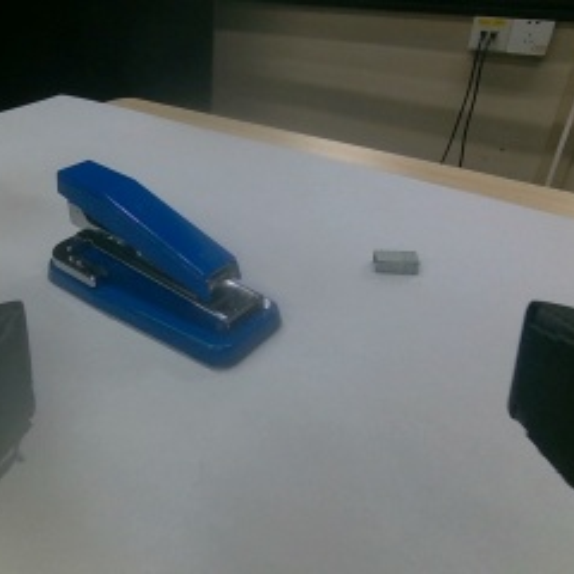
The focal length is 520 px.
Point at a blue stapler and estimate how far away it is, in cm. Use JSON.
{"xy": [139, 264], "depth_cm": 26.2}
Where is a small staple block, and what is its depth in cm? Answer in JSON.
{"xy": [393, 261], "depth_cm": 29.1}
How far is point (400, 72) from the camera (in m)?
1.392
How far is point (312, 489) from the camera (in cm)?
18.1
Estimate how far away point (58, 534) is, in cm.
16.8
